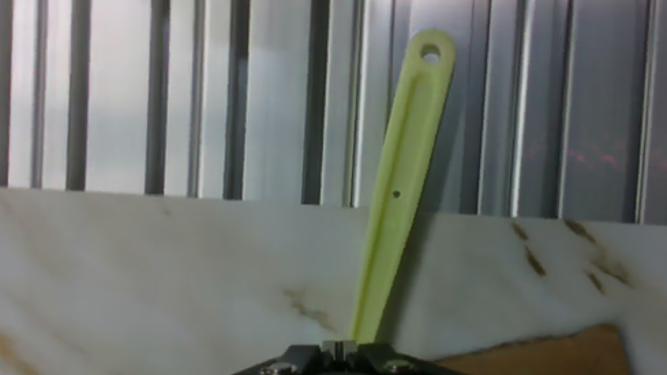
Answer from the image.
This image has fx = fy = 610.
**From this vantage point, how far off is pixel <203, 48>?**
Roughly 28.6 centimeters

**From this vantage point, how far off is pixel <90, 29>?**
Roughly 29.3 centimeters

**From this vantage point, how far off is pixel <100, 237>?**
Roughly 29.2 centimeters

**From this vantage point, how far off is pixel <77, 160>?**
Roughly 29.5 centimeters

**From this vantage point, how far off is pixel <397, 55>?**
Roughly 26.9 centimeters

